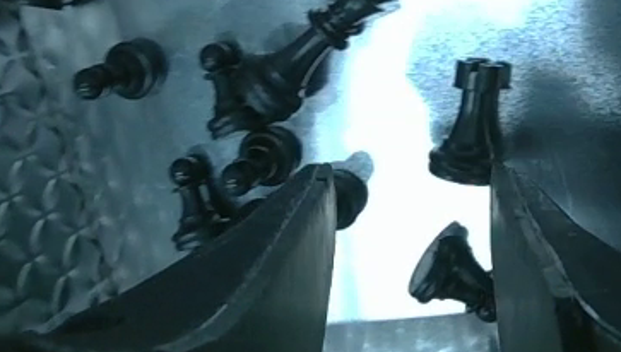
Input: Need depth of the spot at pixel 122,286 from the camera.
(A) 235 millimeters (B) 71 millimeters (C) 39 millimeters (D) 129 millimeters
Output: (A) 235 millimeters
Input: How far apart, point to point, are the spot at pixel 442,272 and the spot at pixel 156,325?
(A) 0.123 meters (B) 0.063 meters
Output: (A) 0.123 meters
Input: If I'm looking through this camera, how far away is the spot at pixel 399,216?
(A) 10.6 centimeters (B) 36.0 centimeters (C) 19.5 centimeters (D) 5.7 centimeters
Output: (C) 19.5 centimeters
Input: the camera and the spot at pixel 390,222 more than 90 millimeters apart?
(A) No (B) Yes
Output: (B) Yes
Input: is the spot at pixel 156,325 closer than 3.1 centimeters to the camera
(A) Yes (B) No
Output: (B) No
